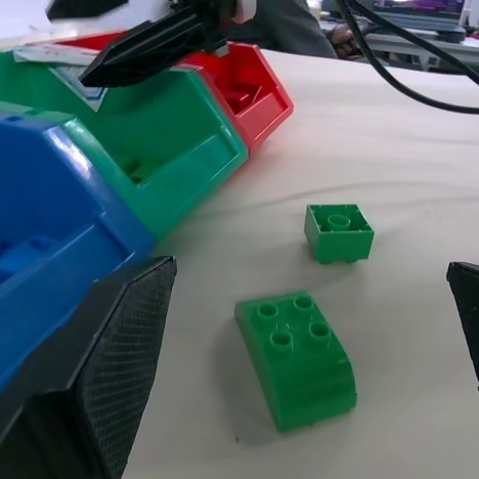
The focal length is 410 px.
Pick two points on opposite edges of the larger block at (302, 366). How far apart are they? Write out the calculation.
Actual span ≈ 4.9 cm
Endpoints: (276, 296), (322, 418)
Span in the image = sqrt((322 - 276)^2 + (418 - 296)^2) = 130 px
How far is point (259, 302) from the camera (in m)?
0.161
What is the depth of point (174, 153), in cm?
25.2
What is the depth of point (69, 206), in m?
0.152
